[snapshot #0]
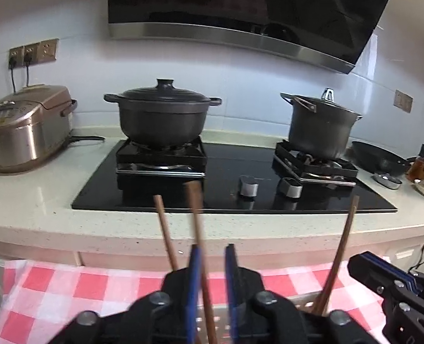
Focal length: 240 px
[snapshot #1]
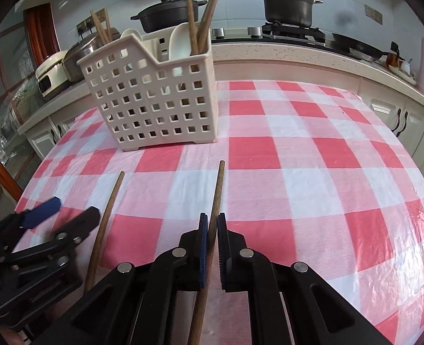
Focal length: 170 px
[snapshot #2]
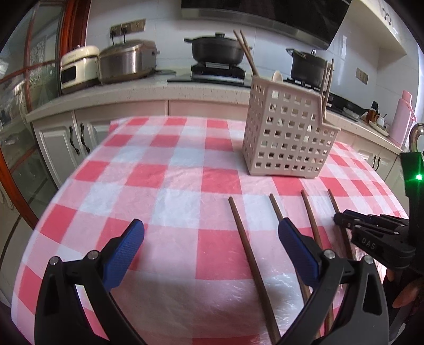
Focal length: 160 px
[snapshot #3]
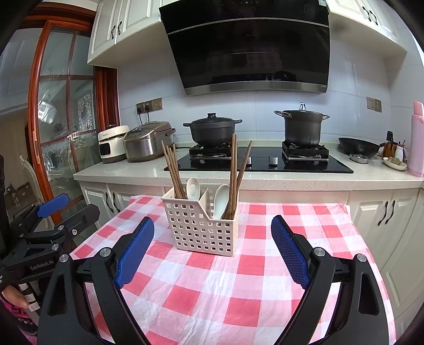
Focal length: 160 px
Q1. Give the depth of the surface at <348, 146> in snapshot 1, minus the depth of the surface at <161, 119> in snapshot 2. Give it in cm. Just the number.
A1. -25.0

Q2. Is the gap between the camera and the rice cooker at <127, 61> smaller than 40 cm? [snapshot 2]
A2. No.

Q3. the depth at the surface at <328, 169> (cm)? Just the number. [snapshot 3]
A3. 53.1

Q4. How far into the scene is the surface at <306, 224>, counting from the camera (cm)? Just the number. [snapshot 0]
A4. 42.8

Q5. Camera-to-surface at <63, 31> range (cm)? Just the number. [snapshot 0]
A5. 67.0

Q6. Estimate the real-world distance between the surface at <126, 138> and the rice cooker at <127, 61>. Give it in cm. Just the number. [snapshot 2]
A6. 44.9

